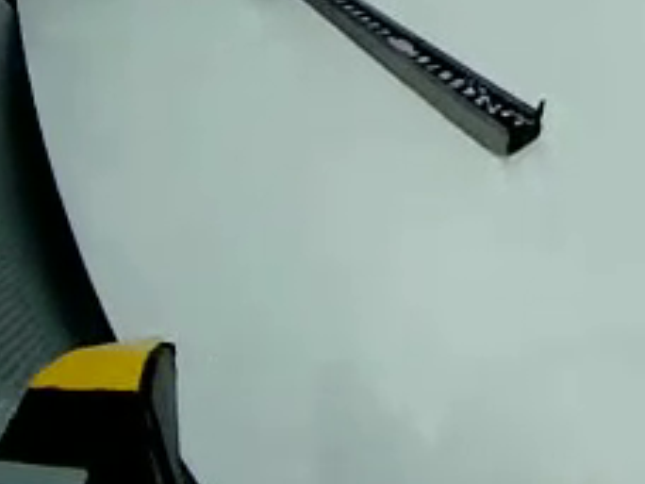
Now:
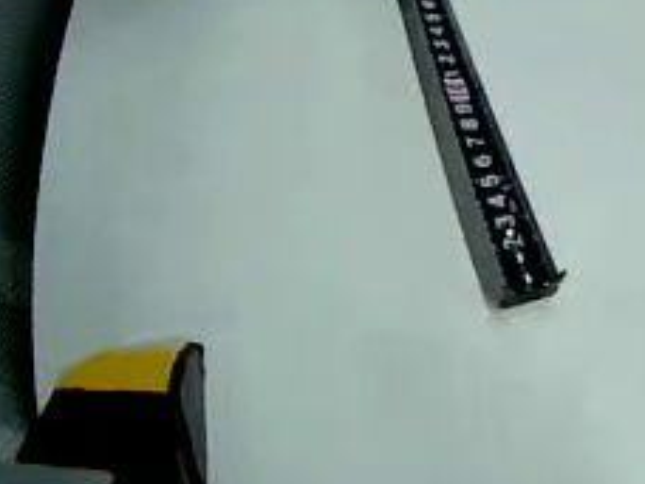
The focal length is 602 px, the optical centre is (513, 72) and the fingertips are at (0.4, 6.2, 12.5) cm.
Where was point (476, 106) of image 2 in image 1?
[422, 48]
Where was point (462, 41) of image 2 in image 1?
[387, 19]
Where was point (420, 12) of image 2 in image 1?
[344, 14]
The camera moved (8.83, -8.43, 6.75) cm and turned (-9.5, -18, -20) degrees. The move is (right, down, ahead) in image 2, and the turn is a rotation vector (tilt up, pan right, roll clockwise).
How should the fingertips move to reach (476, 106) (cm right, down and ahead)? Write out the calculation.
Match in image 1: (422, 48)
Lens distortion: small
With the camera's turn undone = (422, 48) rotated by (9.5, 18, 20) degrees = (641, -50)
Shift in x = 641 − 476 = 165 px
Pixels from centre = 641 − 513 = 128 px
Depth = (focal length × move right − pixels from centre × move ahead) ÷ shift = (602 × 8.83 − 128 × 6.75) ÷ 165 = (5315.66 − 864) ÷ 165 = 4451.66 ÷ 165 = 27.0 cm
Right of the camera = (x − centre x) × depth ÷ focal length = (476 − 513) × 27.0 ÷ 602 = -1.7 cm
Down from the camera = (y − centre y) × depth ÷ focal length = (106 − 72) × 27.0 ÷ 602 = 1.5 cm
From the fingertips = (right, down, depth) − fingertips = (-1.7, 1.5, 27.0) − (0.4, 6.2, 12.5) = (-2.1, -4.7, 14.5) cm
If I closed now, would that point be between the fingertips? no
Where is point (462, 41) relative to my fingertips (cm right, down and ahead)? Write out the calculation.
Match in image 1: (387, 19)
Lens distortion: small
With the camera's turn undone = (387, 19) rotated by (9.5, 18, 20) degrees = (618, -90)
Shift in x = 618 − 462 = 156 px
Pixels from centre = 618 − 513 = 105 px
Depth = (focal length × move right − pixels from centre × move ahead) ÷ shift = (602 × 8.83 − 105 × 6.75) ÷ 156 = (5315.66 − 708.75) ÷ 156 = 4606.91 ÷ 156 = 29.5 cm
Right of the camera = (x − centre x) × depth ÷ focal length = (462 − 513) × 29.5 ÷ 602 = -2.5 cm
Down from the camera = (y − centre y) × depth ÷ focal length = (41 − 72) × 29.5 ÷ 602 = -1.5 cm
From the fingertips = (right, down, depth) − fingertips = (-2.5, -1.5, 29.5) − (0.4, 6.2, 12.5) = (-2.9, -7.7, 17.0) cm
If I closed now, would that point be between the fingertips? no
